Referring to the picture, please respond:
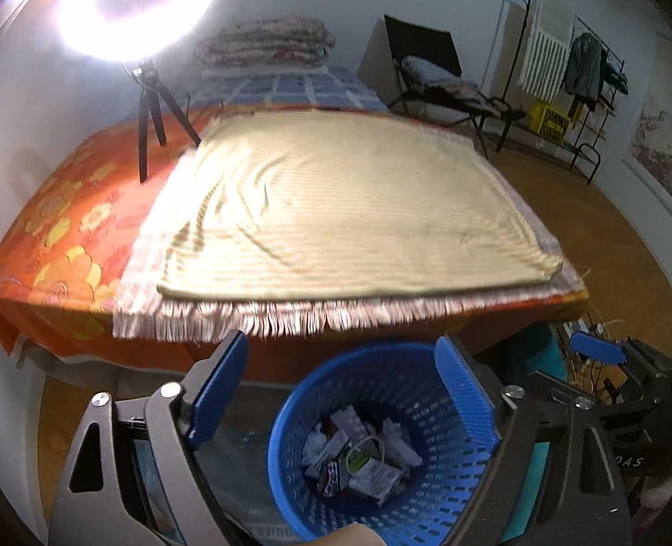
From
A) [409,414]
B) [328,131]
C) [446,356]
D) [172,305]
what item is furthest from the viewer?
[328,131]

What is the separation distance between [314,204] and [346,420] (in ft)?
1.098

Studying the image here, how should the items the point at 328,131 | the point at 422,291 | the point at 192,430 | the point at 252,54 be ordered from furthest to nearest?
1. the point at 252,54
2. the point at 328,131
3. the point at 422,291
4. the point at 192,430

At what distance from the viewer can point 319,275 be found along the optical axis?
26.0 cm

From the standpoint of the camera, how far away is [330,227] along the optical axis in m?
0.304

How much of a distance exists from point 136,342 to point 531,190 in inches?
72.19

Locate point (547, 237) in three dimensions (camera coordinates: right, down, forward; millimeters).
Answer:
(382, -61, 380)

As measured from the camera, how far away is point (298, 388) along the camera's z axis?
9.46 inches

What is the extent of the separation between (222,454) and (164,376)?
0.198 meters

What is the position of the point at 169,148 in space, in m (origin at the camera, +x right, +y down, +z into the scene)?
(-0.331, -0.243, 0.423)

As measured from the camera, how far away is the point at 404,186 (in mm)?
383

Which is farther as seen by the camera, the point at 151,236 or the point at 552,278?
the point at 552,278

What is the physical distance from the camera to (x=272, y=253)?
0.269 m

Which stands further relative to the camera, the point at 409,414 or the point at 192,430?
the point at 409,414

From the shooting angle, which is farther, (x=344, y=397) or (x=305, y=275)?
(x=344, y=397)

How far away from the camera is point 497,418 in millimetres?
63

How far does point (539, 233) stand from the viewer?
1.263 ft

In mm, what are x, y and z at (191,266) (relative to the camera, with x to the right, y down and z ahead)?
(-143, -5, 243)

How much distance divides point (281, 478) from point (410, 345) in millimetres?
188

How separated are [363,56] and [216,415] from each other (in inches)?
81.31

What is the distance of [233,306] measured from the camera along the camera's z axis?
0.231 m

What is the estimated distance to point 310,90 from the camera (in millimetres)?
852

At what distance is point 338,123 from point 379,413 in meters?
0.569
